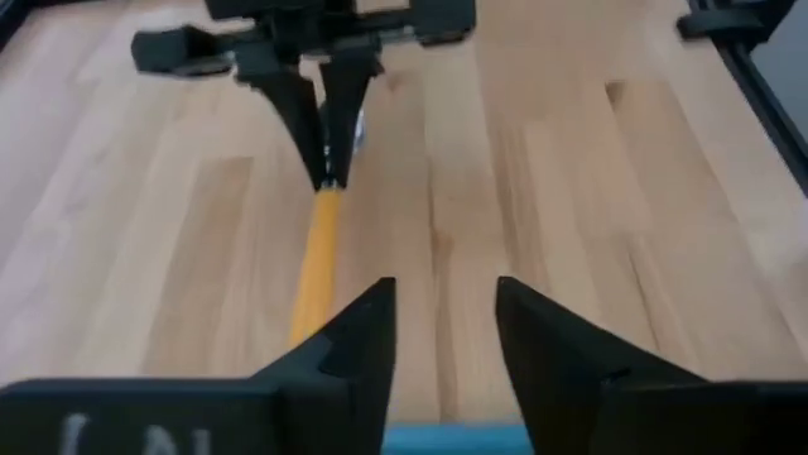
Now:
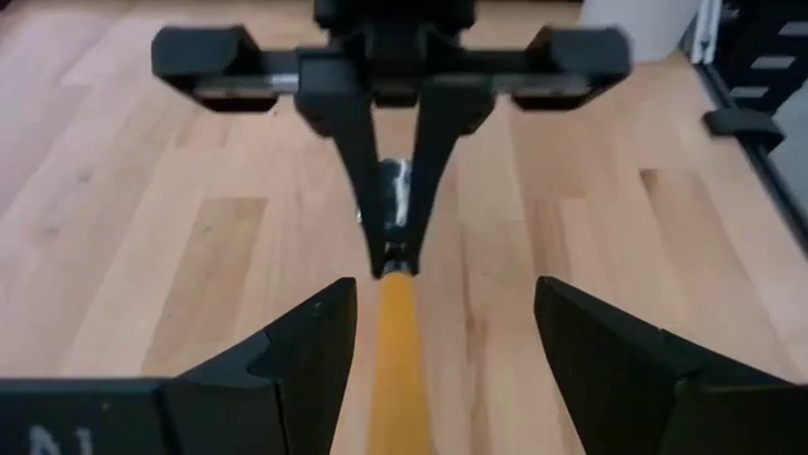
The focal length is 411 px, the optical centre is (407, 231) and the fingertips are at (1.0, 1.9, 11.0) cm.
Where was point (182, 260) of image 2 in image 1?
[185, 219]
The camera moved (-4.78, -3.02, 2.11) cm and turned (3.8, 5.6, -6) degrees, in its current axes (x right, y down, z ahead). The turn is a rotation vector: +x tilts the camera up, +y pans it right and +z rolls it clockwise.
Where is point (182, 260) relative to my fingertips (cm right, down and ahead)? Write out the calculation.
Match in image 1: (185, 219)
Lens distortion: small
With the camera's turn undone = (185, 219) rotated by (-3.8, -5.6, 6) degrees = (132, 220)
Parallax in x = 132 - 182 = -50 px
Pixels from centre = 132 - 407 = -275 px
Depth = (focal length * move right - pixels from centre * move ahead) / parallax = (411 * (-4.78) - (-275) * 2.11) / (-50) = (-1964.58 - (-580.25)) / (-50) = -1384.33 / (-50) = 27.7 cm
Right of the camera ~ -15.4 cm
Down from the camera ~ 2.0 cm
From the fingertips = (right, down, depth) - fingertips = (-15.4, 2.0, 27.7) - (1.0, 1.9, 11.0) = (-16.4, 0.1, 16.7) cm
Between the fingers? no
